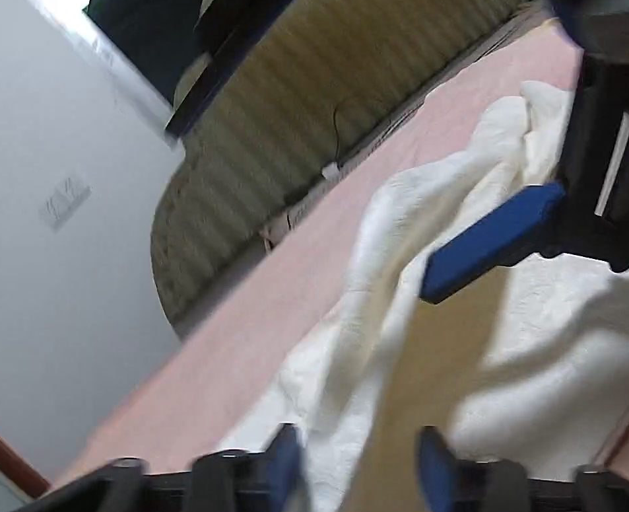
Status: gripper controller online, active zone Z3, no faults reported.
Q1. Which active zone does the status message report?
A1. The status message reports that the active zone is Z3.

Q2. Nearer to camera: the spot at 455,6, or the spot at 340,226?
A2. spot at 340,226

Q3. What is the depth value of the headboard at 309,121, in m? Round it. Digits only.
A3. 1.6

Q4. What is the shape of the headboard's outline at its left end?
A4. Curved and rounded

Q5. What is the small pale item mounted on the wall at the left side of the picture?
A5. It appears to be a light switch panel.

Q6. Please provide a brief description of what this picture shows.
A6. The picture shows a tilted view of a bed with pink and white fabric on it, a striped headboard behind it, a pale wall to the left, and black and blue gripper parts in the foreground.

